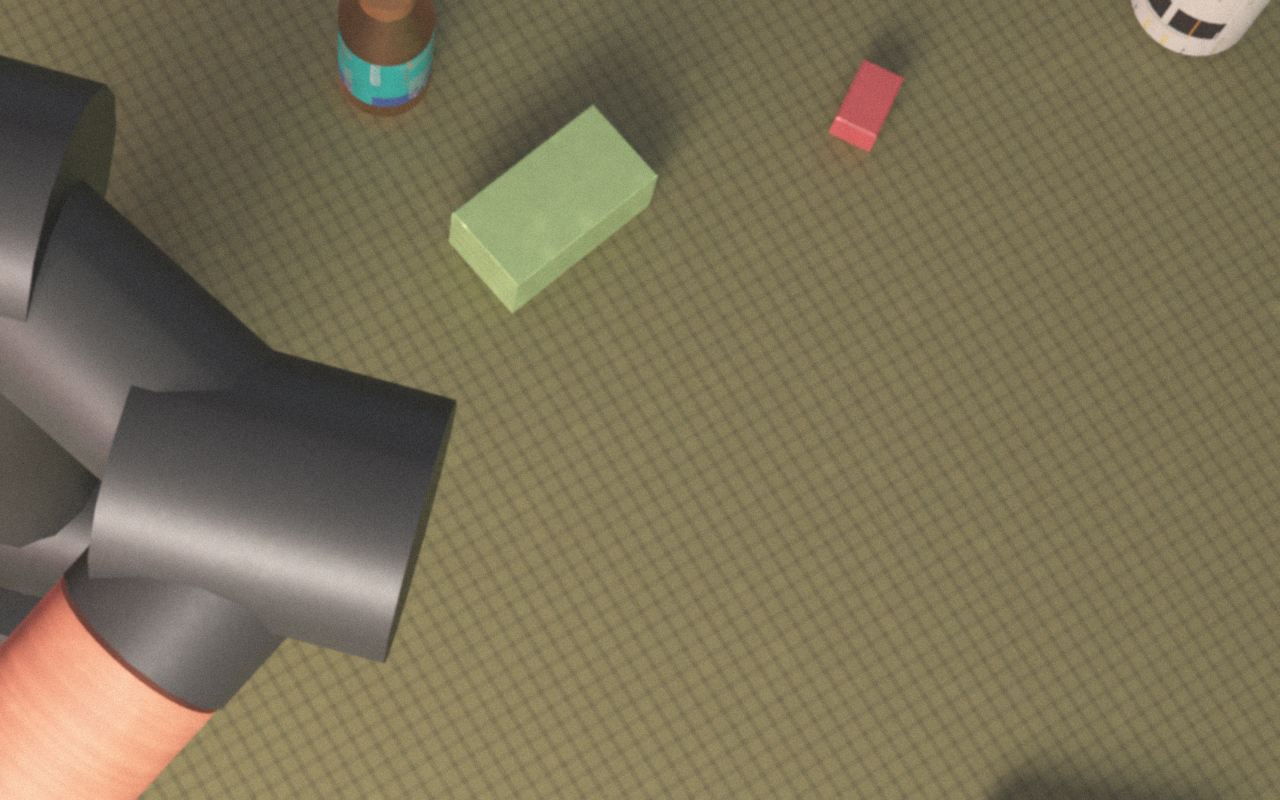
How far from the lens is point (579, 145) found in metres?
1.398

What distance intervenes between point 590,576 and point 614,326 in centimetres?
13.9

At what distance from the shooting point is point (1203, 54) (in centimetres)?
149.6

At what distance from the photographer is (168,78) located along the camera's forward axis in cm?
143.3

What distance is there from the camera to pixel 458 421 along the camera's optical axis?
1.396m

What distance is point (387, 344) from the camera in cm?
140.4

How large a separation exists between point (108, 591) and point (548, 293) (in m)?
0.550

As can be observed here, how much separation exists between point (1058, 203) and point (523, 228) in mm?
308

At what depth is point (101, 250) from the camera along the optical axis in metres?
0.892

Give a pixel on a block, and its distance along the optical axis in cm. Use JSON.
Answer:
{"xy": [552, 208], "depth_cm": 138.7}

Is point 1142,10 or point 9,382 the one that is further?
point 1142,10

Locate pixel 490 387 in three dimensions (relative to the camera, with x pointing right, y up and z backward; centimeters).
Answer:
(-8.0, 0.7, -140.3)

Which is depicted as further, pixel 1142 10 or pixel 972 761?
pixel 1142 10

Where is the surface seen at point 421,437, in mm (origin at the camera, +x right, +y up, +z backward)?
(-74, -13, -897)

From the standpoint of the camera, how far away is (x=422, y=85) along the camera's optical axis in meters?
1.425

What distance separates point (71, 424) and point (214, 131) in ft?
1.822

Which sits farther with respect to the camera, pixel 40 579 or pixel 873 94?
pixel 873 94

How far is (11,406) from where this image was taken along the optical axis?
1037 mm
